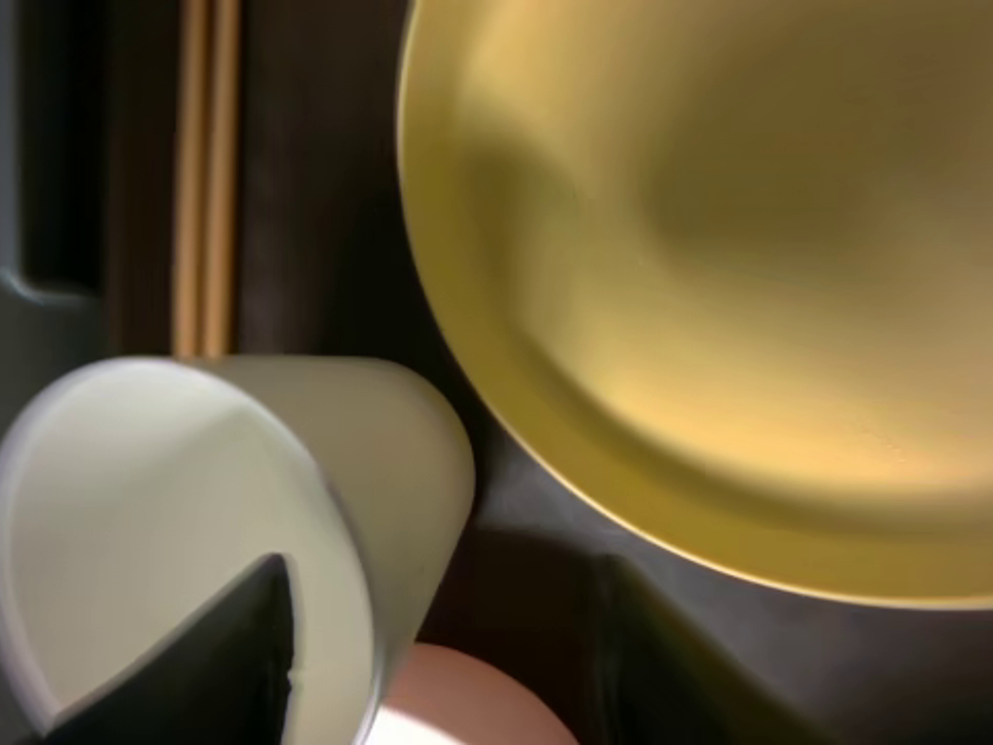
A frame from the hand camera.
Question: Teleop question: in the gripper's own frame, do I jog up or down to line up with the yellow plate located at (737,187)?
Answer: up

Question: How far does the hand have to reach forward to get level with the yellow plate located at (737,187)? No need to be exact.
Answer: 0.08m

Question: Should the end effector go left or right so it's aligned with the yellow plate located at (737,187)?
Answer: right

